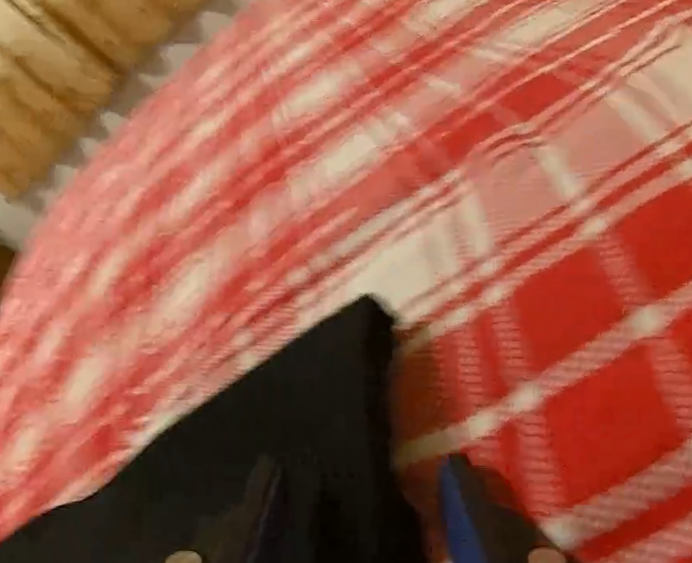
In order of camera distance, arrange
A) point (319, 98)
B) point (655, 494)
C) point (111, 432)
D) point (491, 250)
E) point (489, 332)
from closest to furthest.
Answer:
point (655, 494), point (489, 332), point (491, 250), point (111, 432), point (319, 98)

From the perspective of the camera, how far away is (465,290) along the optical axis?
16.9 centimetres

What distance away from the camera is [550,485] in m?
0.104

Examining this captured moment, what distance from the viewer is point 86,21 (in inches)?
70.27

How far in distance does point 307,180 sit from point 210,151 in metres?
0.267

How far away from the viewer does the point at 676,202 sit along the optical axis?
0.416ft

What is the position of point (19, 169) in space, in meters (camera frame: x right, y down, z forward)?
(-1.736, -0.658, 2.144)

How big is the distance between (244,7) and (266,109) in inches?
73.01

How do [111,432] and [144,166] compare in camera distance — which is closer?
[111,432]

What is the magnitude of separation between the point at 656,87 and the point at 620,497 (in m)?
0.165

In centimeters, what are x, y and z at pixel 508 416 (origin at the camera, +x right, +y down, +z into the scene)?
(4.5, 3.6, 12.5)

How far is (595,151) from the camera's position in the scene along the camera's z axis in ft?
0.546

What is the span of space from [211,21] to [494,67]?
216.1 centimetres

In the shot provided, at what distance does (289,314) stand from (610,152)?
0.167 meters

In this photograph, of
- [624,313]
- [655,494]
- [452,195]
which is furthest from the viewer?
[452,195]

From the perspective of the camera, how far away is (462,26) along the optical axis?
1.223 ft

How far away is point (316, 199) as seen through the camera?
12.96 inches

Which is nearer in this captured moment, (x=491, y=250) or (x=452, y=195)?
(x=491, y=250)

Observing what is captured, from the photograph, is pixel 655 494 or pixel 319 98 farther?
pixel 319 98

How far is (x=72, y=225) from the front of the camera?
98.4cm

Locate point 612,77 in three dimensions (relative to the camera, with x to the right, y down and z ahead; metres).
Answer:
(0.121, -0.099, 0.188)

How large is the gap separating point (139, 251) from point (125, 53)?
1927 millimetres

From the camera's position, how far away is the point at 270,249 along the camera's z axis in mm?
330
